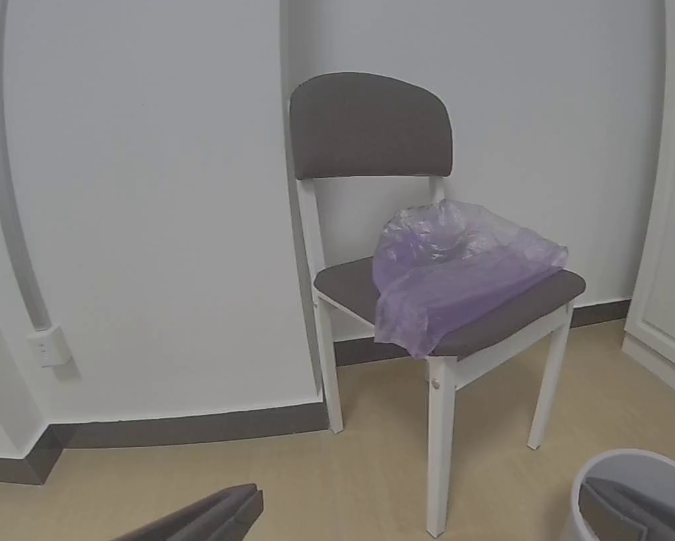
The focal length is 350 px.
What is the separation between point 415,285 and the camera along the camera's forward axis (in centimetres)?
41.6

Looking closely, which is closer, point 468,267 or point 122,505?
point 468,267

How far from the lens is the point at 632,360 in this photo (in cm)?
85.1

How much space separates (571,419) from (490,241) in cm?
56.0

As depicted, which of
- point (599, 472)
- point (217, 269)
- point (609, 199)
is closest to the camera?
point (599, 472)

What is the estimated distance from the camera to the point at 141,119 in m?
0.643

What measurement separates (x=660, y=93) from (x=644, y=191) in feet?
1.263

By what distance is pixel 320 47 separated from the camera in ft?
2.775

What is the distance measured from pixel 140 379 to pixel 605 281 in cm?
157.4

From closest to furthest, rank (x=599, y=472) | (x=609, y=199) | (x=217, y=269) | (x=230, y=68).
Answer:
1. (x=599, y=472)
2. (x=230, y=68)
3. (x=217, y=269)
4. (x=609, y=199)

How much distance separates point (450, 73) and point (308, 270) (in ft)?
2.170

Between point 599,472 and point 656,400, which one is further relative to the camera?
point 656,400

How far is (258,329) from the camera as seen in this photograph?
0.788 meters

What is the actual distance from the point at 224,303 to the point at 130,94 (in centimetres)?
47.1

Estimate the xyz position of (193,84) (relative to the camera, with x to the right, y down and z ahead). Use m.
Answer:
(-0.284, -0.355, 0.628)

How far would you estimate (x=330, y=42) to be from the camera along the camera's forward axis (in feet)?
2.763

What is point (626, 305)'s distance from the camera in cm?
111.5

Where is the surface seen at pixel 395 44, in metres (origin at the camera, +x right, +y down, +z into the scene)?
(0.128, -0.608, 0.846)

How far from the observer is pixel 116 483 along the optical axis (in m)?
0.707

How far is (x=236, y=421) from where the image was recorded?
2.725 feet

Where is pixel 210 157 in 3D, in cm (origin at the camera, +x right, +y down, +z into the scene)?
(-25.3, -22.3, 67.6)

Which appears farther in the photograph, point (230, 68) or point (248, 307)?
point (248, 307)

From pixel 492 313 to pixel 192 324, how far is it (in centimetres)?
64.8
